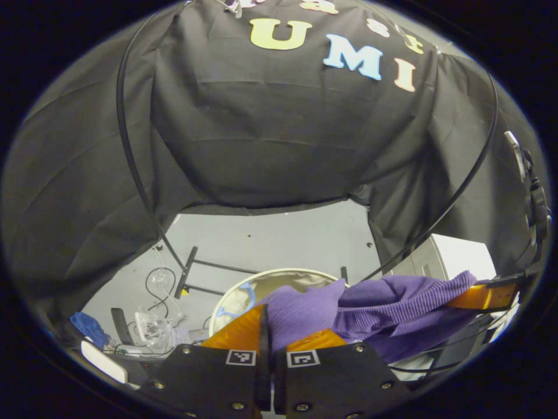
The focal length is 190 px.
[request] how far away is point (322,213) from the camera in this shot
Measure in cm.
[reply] ~127.7 cm
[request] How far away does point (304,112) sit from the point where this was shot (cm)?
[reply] ~82.3 cm
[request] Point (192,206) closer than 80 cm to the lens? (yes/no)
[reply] no
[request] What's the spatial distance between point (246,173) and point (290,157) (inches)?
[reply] ~11.1 in
